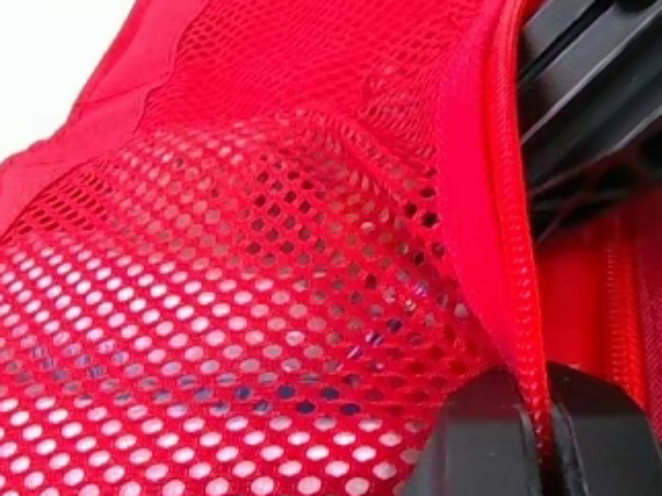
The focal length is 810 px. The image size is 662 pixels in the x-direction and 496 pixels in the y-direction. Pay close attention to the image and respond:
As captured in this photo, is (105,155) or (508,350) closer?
(508,350)

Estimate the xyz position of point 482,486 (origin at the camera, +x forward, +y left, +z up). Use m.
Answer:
(0.063, -0.012, -0.019)

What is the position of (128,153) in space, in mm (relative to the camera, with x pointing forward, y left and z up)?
(166, 39, 18)

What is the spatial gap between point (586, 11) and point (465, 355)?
53 mm

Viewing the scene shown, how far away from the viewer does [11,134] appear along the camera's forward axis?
248mm

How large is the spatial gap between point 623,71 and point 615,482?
66 millimetres

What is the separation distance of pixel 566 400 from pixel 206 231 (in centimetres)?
7.8

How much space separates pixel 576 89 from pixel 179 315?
6.6cm

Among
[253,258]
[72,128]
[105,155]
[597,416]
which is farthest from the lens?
[72,128]

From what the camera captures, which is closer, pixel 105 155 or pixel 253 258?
pixel 253 258

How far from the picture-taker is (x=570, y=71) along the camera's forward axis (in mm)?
112

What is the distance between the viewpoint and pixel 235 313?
12.1 centimetres

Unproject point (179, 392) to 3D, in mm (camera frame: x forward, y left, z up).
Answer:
(113, 20, -20)

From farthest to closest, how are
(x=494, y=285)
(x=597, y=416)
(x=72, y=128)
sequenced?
1. (x=72, y=128)
2. (x=494, y=285)
3. (x=597, y=416)

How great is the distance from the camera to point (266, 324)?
0.387 ft

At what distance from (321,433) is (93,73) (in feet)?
0.539

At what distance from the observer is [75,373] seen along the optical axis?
121 millimetres

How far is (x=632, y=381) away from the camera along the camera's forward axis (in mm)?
113

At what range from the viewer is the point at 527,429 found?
69 mm

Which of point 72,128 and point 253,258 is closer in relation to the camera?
point 253,258

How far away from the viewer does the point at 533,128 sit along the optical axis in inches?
4.47

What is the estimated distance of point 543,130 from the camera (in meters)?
0.113

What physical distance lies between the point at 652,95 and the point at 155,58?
0.511 ft
